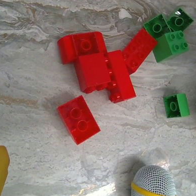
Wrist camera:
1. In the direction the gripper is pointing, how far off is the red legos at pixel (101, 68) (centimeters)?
about 15.3 centimeters
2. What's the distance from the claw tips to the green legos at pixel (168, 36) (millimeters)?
about 224 millimeters
